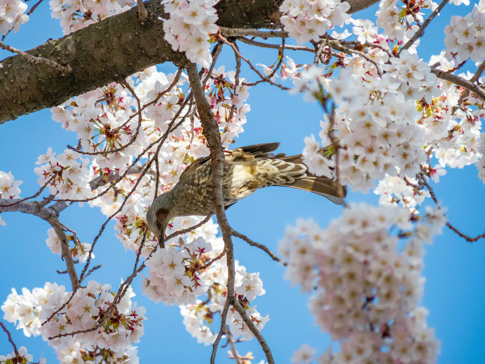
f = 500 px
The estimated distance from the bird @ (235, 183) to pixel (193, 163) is 8.3 centimeters.
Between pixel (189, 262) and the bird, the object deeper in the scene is the bird.
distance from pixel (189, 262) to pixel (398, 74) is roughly 29.1 centimeters
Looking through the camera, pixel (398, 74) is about 41.6 centimeters away.
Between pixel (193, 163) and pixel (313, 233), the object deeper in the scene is pixel (193, 163).
